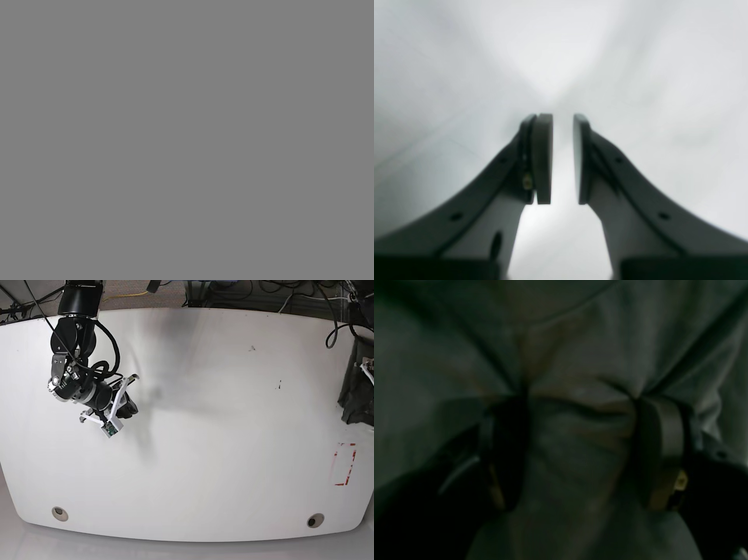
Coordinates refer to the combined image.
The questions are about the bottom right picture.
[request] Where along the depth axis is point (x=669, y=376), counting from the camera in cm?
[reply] 10.6 cm.
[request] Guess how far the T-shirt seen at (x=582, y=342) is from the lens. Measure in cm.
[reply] 10.6 cm.
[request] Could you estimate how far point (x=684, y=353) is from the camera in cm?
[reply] 10.4 cm.
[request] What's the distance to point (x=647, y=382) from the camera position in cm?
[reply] 10.5 cm.
